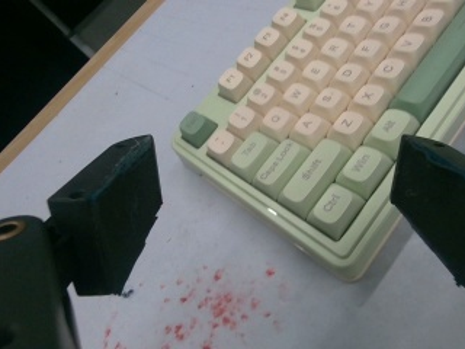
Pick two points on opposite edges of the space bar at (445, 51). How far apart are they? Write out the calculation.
Real size ≈ 1.6 cm
Opposite edges: (436, 44), (463, 64)
Apparent size = √((463 - 436)² + (64 - 44)²) = 34 px
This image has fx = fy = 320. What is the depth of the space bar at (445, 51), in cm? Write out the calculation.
Distance = focal length × real size / apparent size = 320 × 1.6 / 34 = 15.1 cm
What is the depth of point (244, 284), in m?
0.171
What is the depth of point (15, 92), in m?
1.410
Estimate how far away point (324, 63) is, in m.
0.183
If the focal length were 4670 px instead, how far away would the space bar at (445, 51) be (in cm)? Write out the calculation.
Distance = focal length × real size / apparent size = 4670 × 1.6 / 34 = 219.8 cm
